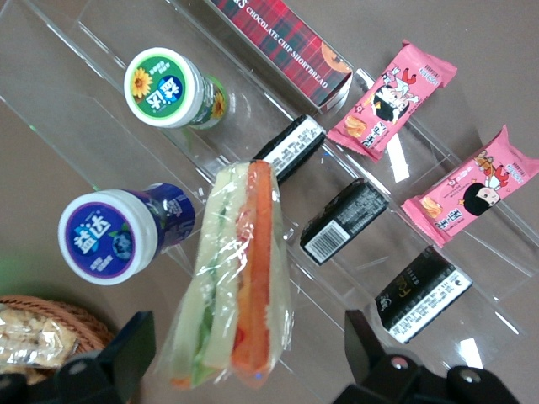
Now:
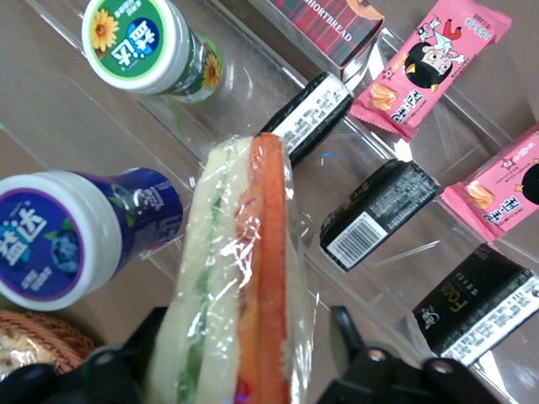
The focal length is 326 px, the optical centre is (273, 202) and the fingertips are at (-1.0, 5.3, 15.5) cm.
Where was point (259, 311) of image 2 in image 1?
[251, 286]
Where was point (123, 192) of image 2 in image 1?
[156, 203]
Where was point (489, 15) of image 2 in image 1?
[438, 66]
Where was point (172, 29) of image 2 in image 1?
[191, 84]
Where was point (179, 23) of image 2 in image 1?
[197, 79]
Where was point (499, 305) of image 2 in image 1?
[432, 292]
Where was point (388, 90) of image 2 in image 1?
[359, 121]
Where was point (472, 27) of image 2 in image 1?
[424, 75]
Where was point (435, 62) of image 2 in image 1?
[396, 101]
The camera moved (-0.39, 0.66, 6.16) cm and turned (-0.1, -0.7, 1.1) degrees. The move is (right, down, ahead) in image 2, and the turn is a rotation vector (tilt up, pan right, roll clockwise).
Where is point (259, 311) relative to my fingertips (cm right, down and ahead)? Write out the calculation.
Same point in image 1: (251, 286)
Lens distortion: small
Without the rotation = (251, 286) rotated by (0.1, 0.7, -1.1) degrees = (257, 286)
Disparity in y = 286 - 311 = -25 px
Pixels from centre = 286 - 202 = 84 px
Depth = (focal length * move down - pixels from centre * move ahead) / disparity = (326 * 0.66 - 84 * 6.16) / (-25) = (215.16 - 517.44) / (-25) = -302.28 / (-25) = 12.1 cm
Right of the camera = (x - centre x) * depth / focal length = (259 - 273) * 12.1 / 326 = -0.5 cm
Down from the camera = (y - centre y) * depth / focal length = (311 - 202) * 12.1 / 326 = 4.0 cm
Offset = (right, down, depth) - fingertips = (-0.5, 4.0, 12.1) - (-1.0, 5.3, 15.5) = (0.5, -1.3, -3.4) cm
Between the fingers? maybe
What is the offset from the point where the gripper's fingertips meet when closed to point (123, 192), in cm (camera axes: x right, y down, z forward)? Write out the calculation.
Same point in image 1: (156, 203)
Lens distortion: small
Without the rotation = (156, 203) rotated by (0.1, 0.7, -1.1) degrees = (161, 205)
Disparity in x = 161 - 123 = 38 px
Pixels from centre = 161 - 273 = -112 px
Depth = (focal length * move right - pixels from centre * move ahead) / disparity = (326 * (-0.39) - (-112) * 6.16) / 38 = (-127.14 - (-689.92)) / 38 = 562.78 / 38 = 14.8 cm
Right of the camera = (x - centre x) * depth / focal length = (123 - 273) * 14.8 / 326 = -6.8 cm
Down from the camera = (y - centre y) * depth / focal length = (192 - 202) * 14.8 / 326 = -0.5 cm
Offset = (right, down, depth) - fingertips = (-6.8, -0.5, 14.8) - (-1.0, 5.3, 15.5) = (-5.8, -5.8, -0.7) cm
Between the fingers? no
